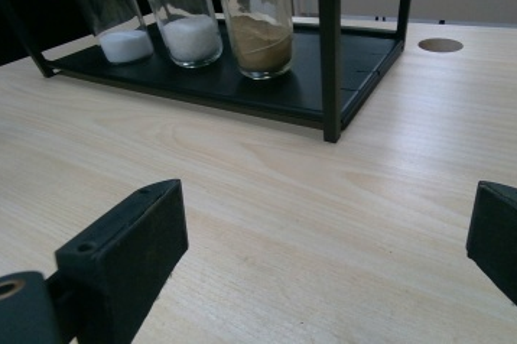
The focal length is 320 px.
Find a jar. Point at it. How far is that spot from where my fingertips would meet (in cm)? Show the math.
Where the fingertips would meet: at (321, 188), depth ≈ 11.2 cm
Jar: at (257, 15), depth ≈ 25.7 cm
Forward = object depth − fingertip depth = 25.7 − 11.2 = 14.5 cm
Right of the fingertips ≈ -4.1 cm
Down from the fingertips ≈ -13.4 cm
Total distance = √(forward² + right² + down²) = √(14.5² + (-4.1)² + (-13.4)²) = 20.2 cm
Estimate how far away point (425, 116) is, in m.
0.252
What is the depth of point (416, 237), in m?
0.164
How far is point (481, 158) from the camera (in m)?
0.208
